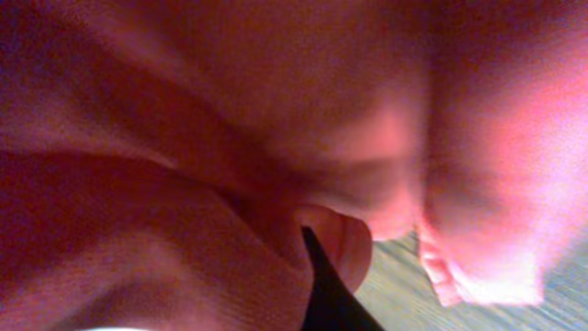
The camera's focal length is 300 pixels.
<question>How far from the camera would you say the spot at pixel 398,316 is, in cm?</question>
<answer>23.0cm</answer>
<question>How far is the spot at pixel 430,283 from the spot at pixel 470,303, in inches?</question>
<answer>1.2in</answer>
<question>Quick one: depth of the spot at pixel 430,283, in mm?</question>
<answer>230mm</answer>
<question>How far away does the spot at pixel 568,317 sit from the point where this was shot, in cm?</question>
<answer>20.3cm</answer>
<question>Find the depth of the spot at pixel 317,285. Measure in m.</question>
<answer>0.062m</answer>
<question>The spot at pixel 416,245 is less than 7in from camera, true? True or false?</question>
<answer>False</answer>
